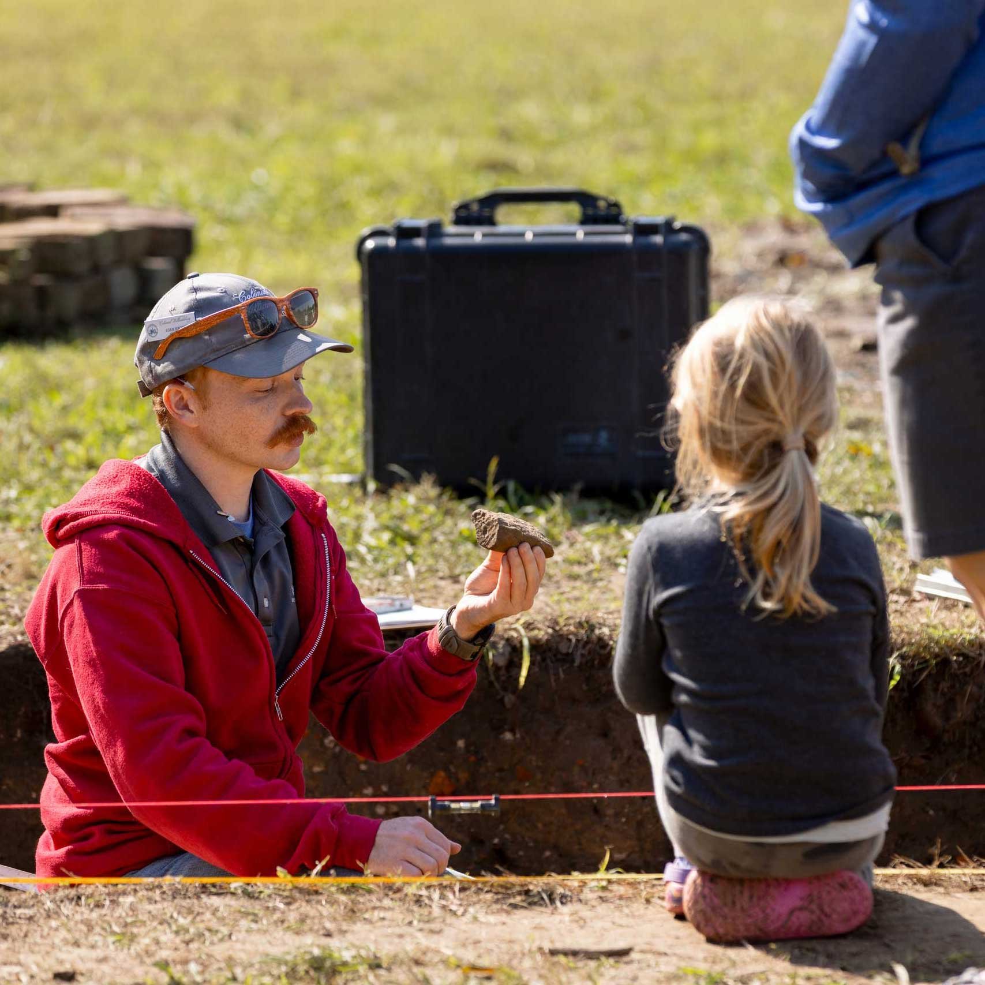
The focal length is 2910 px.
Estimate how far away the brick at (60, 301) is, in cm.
1704.7
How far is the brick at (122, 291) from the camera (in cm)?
1776.6
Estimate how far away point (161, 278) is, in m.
18.22
